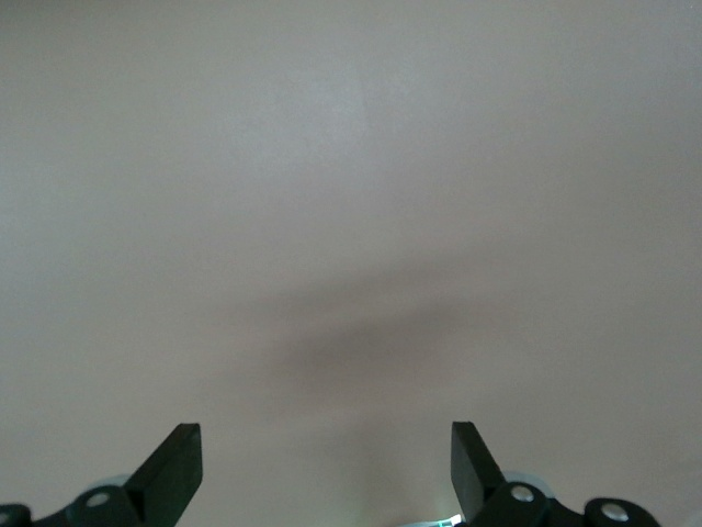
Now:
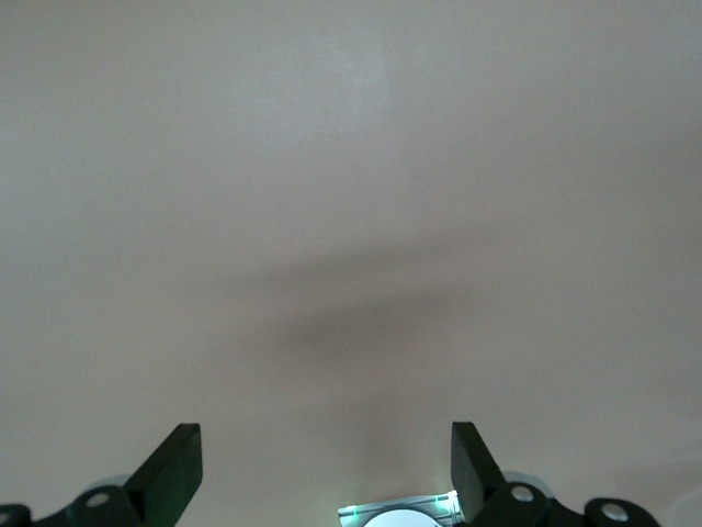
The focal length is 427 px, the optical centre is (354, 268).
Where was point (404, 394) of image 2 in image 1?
[400, 417]
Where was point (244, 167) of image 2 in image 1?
[230, 198]
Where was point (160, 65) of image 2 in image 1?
[146, 105]
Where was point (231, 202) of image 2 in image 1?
[219, 233]
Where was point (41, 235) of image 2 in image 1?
[35, 273]
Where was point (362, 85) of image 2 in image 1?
[341, 114]
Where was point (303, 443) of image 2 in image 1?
[300, 470]
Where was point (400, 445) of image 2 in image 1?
[399, 469]
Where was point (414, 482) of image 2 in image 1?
[415, 507]
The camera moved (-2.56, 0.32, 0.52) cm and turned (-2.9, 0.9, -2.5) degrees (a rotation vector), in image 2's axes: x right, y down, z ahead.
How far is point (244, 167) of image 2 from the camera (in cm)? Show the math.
Same point in image 1: (230, 198)
Lens distortion: small
With the camera's turn undone = (230, 198) rotated by (2.9, -0.9, 2.5) degrees = (225, 170)
Disparity in x = 225 - 244 = -19 px
Pixels from centre = 225 - 354 = -129 px
Depth = (focal length * move right - pixels from centre * move ahead) / disparity = (427 * (-2.56) - (-129) * 0.52) / (-19) = (-1093.12 - (-67.08)) / (-19) = -1026.04 / (-19) = 54.0 cm
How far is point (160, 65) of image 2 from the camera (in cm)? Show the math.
Same point in image 1: (146, 105)
Lens distortion: small
With the camera's turn undone = (146, 105) rotated by (2.9, -0.9, 2.5) degrees = (141, 69)
Disparity in x = 141 - 160 = -19 px
Pixels from centre = 141 - 354 = -213 px
Depth = (focal length * move right - pixels from centre * move ahead) / disparity = (427 * (-2.56) - (-213) * 0.52) / (-19) = (-1093.12 - (-110.76)) / (-19) = -982.36 / (-19) = 51.7 cm
